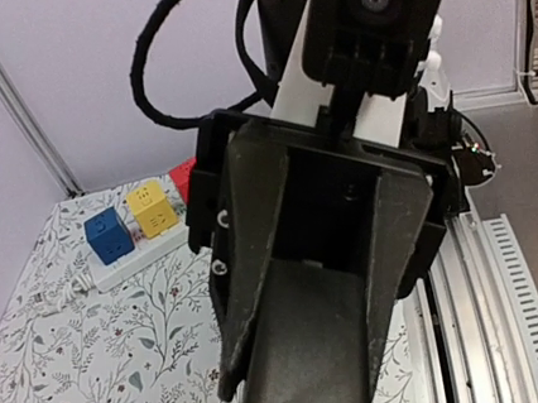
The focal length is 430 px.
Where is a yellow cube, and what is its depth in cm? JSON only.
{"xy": [148, 202], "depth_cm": 65.0}
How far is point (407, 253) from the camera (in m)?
0.118
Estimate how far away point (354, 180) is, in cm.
14.5
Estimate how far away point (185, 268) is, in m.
0.660
